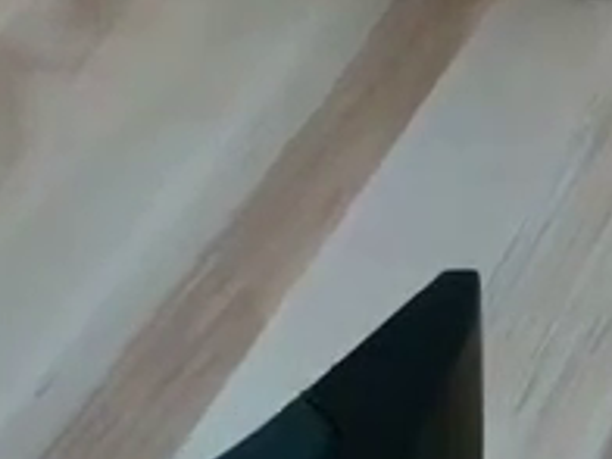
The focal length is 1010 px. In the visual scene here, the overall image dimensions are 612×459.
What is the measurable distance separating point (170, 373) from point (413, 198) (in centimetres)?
8.2

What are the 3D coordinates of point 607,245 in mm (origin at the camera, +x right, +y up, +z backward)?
(85, -5, -276)

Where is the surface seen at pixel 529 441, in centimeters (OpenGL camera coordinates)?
(5.8, -5.5, -26.1)

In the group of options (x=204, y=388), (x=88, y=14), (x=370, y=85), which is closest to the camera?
(x=204, y=388)

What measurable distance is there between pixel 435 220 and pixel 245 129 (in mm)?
66

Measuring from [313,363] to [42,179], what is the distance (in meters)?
0.102

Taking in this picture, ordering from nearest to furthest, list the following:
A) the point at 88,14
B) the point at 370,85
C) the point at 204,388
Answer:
the point at 204,388, the point at 370,85, the point at 88,14

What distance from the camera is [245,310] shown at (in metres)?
0.290

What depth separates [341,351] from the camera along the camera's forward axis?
11.02 inches

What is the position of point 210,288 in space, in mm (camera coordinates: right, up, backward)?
(-25, -16, -294)

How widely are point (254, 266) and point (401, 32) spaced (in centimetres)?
8.7

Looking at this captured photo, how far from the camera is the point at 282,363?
0.282 metres

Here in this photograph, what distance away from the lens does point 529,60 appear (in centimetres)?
30.4

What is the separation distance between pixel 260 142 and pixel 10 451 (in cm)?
10.7

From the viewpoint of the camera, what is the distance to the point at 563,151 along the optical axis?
290mm

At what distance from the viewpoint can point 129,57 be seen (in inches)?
13.03

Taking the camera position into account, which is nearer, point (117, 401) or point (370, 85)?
point (117, 401)

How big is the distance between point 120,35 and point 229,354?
11.4 cm

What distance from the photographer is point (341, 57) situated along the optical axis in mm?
317

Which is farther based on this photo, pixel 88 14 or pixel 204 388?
pixel 88 14

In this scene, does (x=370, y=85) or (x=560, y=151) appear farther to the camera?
(x=370, y=85)

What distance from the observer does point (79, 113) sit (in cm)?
32.5

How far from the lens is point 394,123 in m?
0.304
